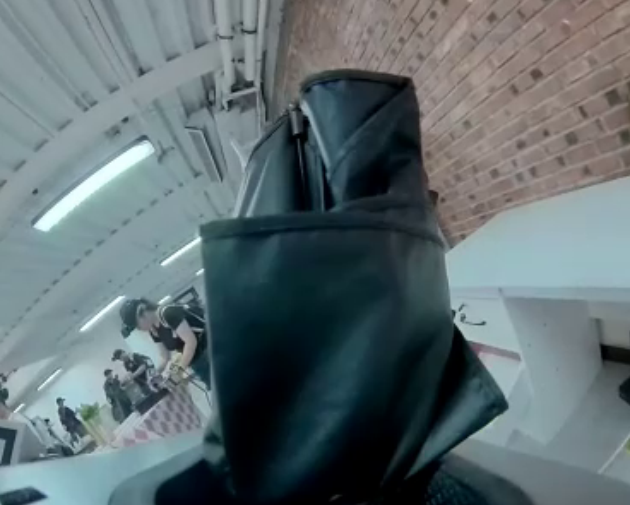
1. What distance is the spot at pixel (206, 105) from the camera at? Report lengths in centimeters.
251 centimeters
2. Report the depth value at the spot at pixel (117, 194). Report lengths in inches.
108 inches
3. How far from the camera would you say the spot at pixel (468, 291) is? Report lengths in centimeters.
71 centimeters
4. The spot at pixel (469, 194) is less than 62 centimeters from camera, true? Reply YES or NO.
NO
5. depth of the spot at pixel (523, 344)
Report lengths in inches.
23 inches
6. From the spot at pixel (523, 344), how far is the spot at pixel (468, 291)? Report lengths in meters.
0.23 meters
